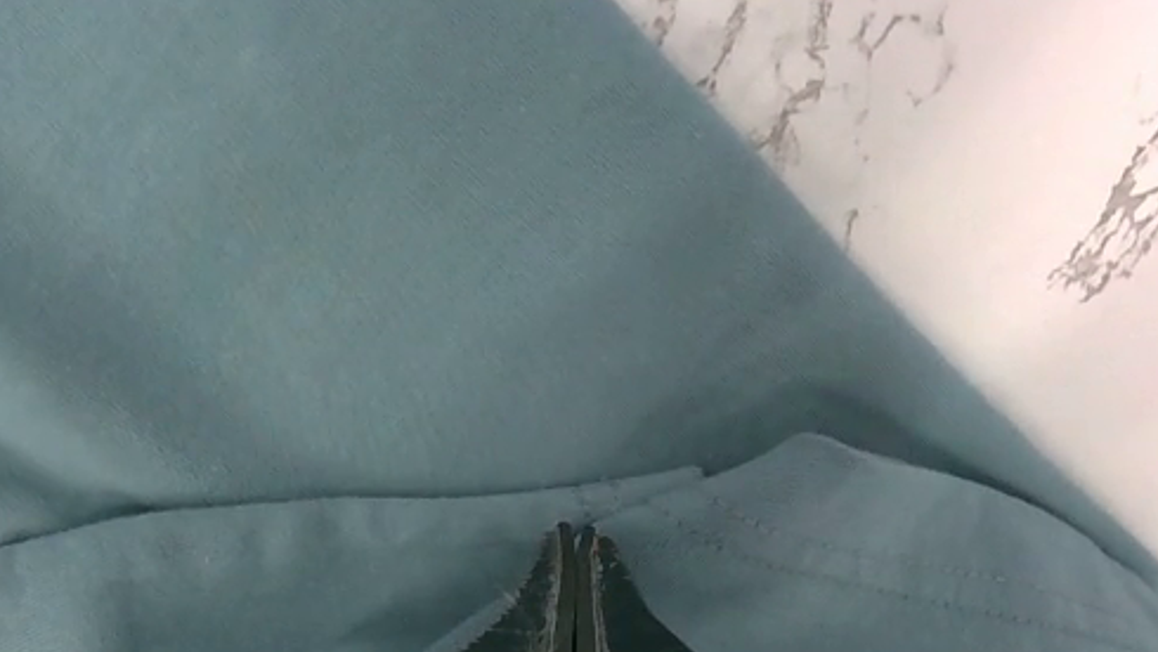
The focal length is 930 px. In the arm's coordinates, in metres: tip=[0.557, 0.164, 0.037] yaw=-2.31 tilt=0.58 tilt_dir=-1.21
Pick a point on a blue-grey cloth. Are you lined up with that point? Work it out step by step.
Blue-grey cloth: at (301, 258)
Where the gripper would land: (553, 516)
Offset right in the image: about -0.037 m
Offset up in the image: about 0.047 m
Image right, in the arm's axes = (cos(yaw), sin(yaw)) = (cos(-2.31), sin(-2.31)) = (-0.674, -0.739)
Image up, in the arm's axes = (-sin(yaw), cos(yaw)) = (0.739, -0.674)
Move = offset right * image right + offset up * image up = -0.037 * (-0.674, -0.739) + 0.047 * (0.739, -0.674) = (0.060, -0.004) m
Goal = tip + move = (0.557, 0.164) + (0.060, -0.004) = (0.617, 0.160) m
Distance to move = sqrt(0.060^2 + (-0.004)^2) = 0.060 m
Lined up (within 0.02 m)? 0.060 >= 0.02, so no
